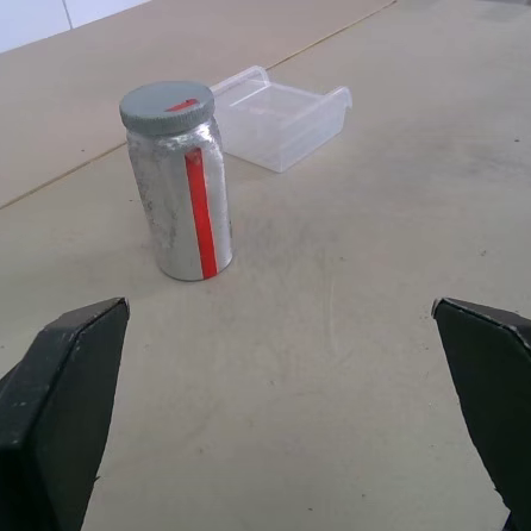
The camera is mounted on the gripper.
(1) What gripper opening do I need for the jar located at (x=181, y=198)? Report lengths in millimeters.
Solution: Approx. 48 mm.
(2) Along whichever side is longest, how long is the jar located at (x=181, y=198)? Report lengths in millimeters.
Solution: Approx. 116 mm.
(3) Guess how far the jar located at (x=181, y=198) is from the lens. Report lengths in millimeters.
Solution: Approx. 259 mm.
